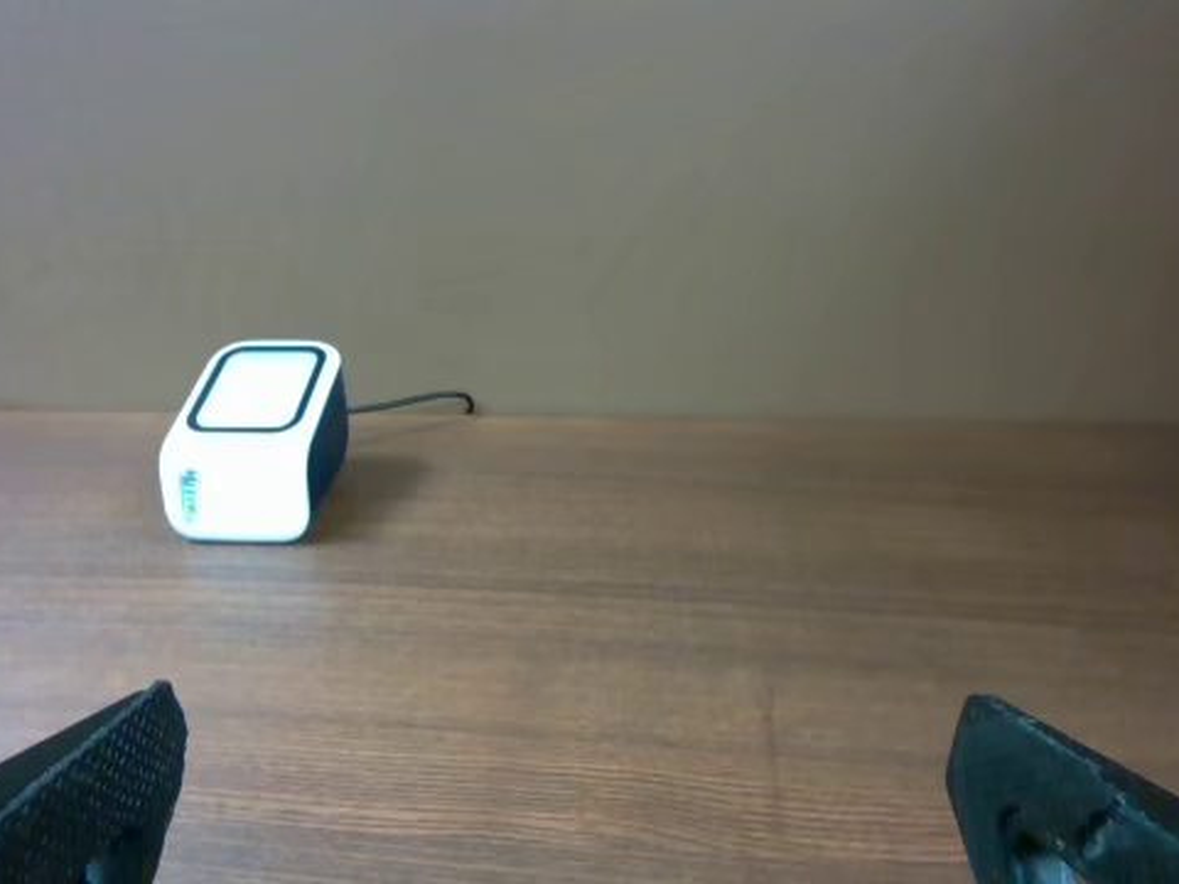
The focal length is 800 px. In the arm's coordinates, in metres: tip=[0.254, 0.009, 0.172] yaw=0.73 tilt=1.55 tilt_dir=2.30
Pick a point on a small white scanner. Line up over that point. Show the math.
Small white scanner: pixel (256, 440)
Spot straight below the gripper: below the image
Offset right in the image ≈ -0.185 m
Offset up in the image ≈ 0.348 m
Image right, in the arm's axes = (cos(yaw), sin(yaw)) = (cos(0.73), sin(0.73)) = (0.745, 0.667)
Image up, in the arm's axes = (-sin(yaw), cos(yaw)) = (-0.667, 0.745)
Move = offset right * image right + offset up * image up = -0.185 * (0.745, 0.667) + 0.348 * (-0.667, 0.745) = (-0.370, 0.136) m
Goal = tip + move = (0.254, 0.009) + (-0.370, 0.136) = (-0.116, 0.145) m
Length of the move = sqrt((-0.370)^2 + 0.136^2) = 0.394 m
Lined up before the move (within 0.02 m)? 0.394 >= 0.02, so no
